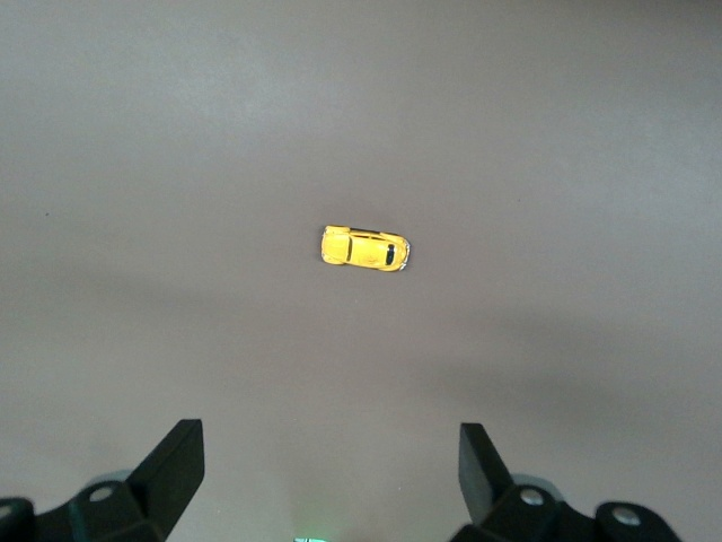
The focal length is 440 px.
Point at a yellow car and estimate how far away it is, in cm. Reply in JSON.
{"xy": [379, 251], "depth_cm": 52.7}
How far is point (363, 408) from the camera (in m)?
0.607
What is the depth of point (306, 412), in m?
0.614
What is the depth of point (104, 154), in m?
0.560
